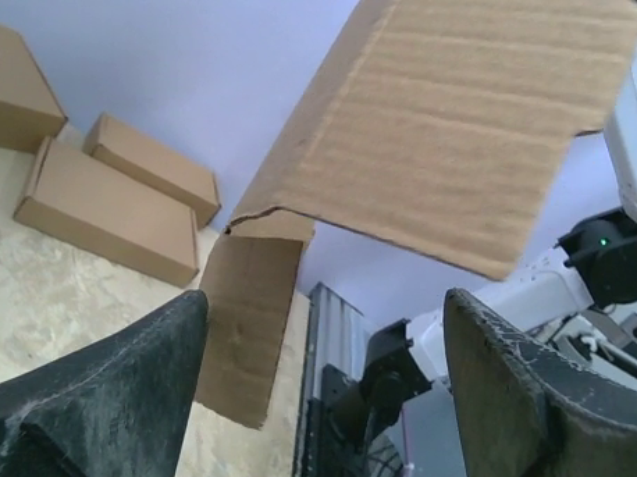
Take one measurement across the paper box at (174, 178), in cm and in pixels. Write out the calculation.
Physical size ~ 19.2 cm
Endpoints: (95, 126), (219, 208)
Size in the image = sqrt((219 - 95)**2 + (208 - 126)**2) = 149 px
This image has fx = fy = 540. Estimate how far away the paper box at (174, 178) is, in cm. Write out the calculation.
Distance = focal length * physical size / size in the image = 540 * 19.2 / 149 = 69.6 cm
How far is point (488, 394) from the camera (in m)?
0.10
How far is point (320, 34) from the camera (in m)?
0.77
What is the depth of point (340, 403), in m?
0.64
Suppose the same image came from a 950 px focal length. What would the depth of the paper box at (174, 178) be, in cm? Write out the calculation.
Distance = focal length * physical size / size in the image = 950 * 19.2 / 149 = 122.4 cm
